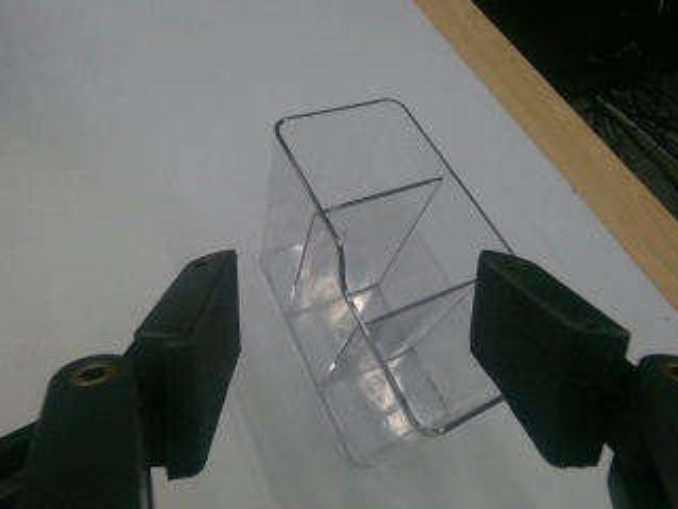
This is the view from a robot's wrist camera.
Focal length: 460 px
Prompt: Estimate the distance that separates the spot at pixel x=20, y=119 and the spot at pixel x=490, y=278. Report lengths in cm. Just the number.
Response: 31

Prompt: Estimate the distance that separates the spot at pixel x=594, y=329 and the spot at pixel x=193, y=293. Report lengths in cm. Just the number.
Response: 6

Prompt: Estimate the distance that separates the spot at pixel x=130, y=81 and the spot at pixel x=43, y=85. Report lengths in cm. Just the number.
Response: 6

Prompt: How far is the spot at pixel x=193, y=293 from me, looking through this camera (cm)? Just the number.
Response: 8

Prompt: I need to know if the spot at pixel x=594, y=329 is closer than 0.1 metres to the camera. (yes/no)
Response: Yes

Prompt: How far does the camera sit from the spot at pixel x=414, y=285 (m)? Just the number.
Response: 0.24

